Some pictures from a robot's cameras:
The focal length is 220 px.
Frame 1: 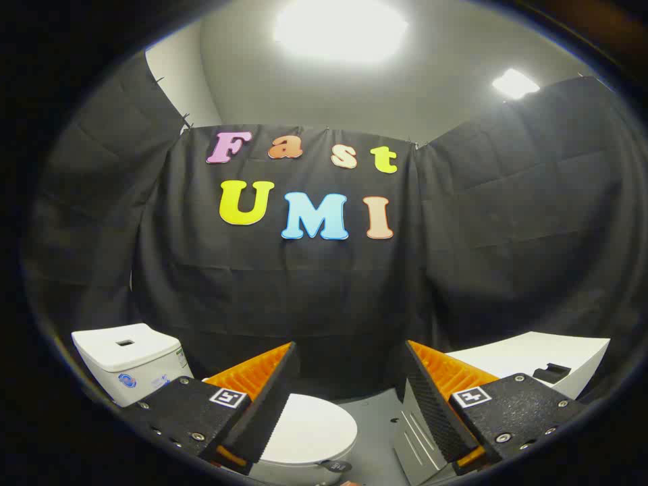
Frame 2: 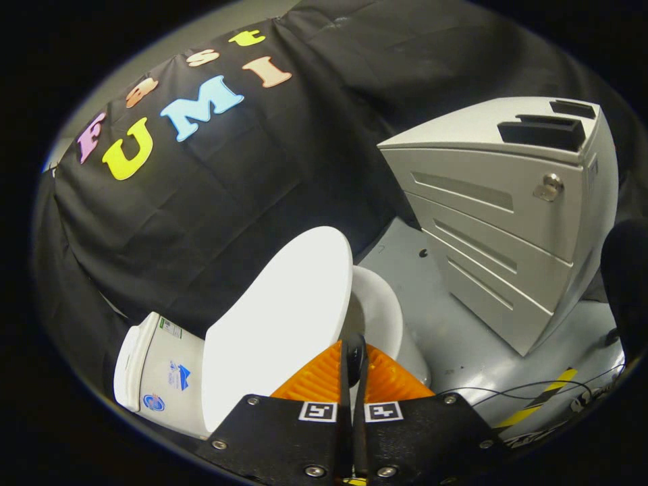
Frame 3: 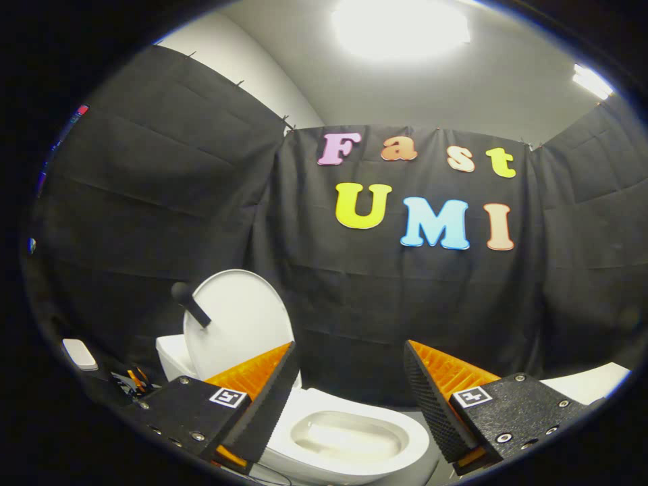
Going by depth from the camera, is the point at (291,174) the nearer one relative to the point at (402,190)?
No
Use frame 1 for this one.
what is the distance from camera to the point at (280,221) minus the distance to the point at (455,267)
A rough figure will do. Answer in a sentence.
The offset in depth of the point at (280,221) relative to the point at (455,267) is 28 cm.
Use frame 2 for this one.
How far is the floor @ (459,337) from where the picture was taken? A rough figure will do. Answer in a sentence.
Relative to the camera, the floor @ (459,337) sits at a depth of 47 cm.
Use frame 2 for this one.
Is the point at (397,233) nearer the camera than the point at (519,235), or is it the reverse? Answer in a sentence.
When the point at (397,233) and the point at (519,235) are compared by distance to the camera, the closer is the point at (519,235).
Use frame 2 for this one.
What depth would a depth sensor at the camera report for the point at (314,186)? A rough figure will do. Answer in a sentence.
The camera is separated from the point at (314,186) by 105 cm.
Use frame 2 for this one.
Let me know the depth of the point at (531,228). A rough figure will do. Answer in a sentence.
Along the camera's viewing axis, the point at (531,228) is 15 cm out.
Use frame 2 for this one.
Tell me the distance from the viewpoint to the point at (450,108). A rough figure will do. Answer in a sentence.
Along the camera's viewing axis, the point at (450,108) is 59 cm out.
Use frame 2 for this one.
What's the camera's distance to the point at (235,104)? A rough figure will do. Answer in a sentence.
The point at (235,104) is at a depth of 81 cm.
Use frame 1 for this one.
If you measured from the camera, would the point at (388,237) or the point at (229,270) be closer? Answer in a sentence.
Depth-wise, of the point at (388,237) and the point at (229,270), the nearer is the point at (229,270).
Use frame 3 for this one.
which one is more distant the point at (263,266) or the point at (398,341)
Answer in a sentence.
Of the point at (263,266) and the point at (398,341), the more distant from the viewpoint is the point at (263,266).
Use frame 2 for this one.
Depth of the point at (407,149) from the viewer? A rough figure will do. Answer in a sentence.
The distance between the lens and the point at (407,149) is 30 cm.
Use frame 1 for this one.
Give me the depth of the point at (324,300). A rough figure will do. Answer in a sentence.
Relative to the camera, the point at (324,300) sits at a depth of 114 cm.
